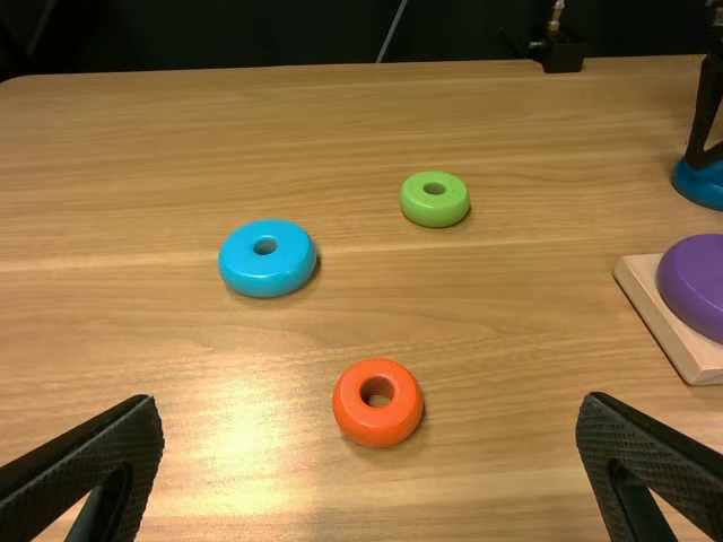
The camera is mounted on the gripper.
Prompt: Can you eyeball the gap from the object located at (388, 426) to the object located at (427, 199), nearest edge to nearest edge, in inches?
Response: 5.1 inches

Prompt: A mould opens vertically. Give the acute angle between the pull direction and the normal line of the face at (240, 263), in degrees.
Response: 2°

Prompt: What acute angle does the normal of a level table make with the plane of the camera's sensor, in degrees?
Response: 45°

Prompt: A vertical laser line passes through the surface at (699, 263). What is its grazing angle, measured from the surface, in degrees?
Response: 71°

